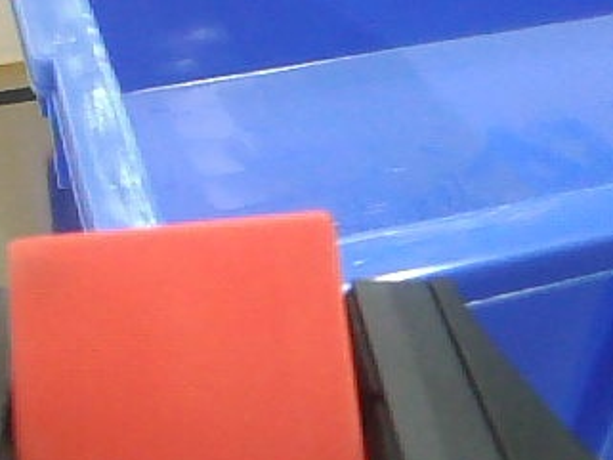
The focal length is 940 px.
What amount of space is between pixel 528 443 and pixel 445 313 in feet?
0.068

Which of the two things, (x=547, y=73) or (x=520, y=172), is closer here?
(x=520, y=172)

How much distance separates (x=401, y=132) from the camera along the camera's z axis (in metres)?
0.532

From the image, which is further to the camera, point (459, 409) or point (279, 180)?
point (279, 180)

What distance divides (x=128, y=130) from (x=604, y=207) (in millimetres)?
121

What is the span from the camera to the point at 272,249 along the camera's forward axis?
0.315 feet

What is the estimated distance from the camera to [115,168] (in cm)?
23.9

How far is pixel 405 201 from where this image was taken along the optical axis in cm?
49.0

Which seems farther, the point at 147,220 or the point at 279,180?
the point at 279,180

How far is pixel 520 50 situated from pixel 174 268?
544mm

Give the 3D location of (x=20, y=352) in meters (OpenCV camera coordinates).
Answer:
(-0.027, 0.012, 0.089)

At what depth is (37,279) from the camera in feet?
0.293

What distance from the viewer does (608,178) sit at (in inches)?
20.26

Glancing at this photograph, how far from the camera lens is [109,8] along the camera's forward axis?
503mm

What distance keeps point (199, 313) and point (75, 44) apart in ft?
0.680

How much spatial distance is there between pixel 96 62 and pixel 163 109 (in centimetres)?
26.1

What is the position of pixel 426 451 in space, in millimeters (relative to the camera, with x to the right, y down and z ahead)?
(10, 18, 84)

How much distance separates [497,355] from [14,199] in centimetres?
42.3

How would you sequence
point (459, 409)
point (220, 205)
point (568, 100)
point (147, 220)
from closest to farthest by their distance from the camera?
1. point (459, 409)
2. point (147, 220)
3. point (220, 205)
4. point (568, 100)

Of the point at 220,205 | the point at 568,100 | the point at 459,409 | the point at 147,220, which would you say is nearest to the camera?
the point at 459,409

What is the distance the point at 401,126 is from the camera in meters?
0.537

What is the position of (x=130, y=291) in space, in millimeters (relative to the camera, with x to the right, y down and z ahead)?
(-17, 6, 91)

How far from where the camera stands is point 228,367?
0.302ft
